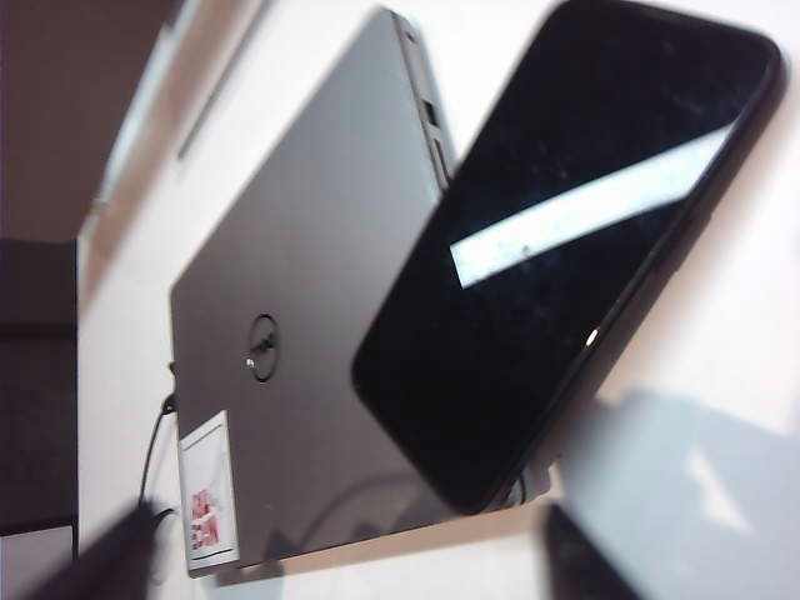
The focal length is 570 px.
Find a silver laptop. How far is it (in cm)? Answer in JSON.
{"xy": [290, 469], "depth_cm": 30.1}
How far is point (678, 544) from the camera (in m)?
0.16
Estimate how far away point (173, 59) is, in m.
0.60
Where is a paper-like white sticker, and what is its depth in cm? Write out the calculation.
Pixel: (206, 480)
Edge pixels: (201, 426), (213, 564)
Apparent size = sqrt((213 - 201)^2 + (564 - 426)^2) = 139 px
Physical size ≈ 9.1 cm
Distance = focal length * physical size / apparent size = 570 * 9.1 / 139 = 37.3 cm
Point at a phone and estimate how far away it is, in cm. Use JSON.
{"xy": [631, 109], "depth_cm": 16.6}
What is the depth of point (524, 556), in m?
0.20
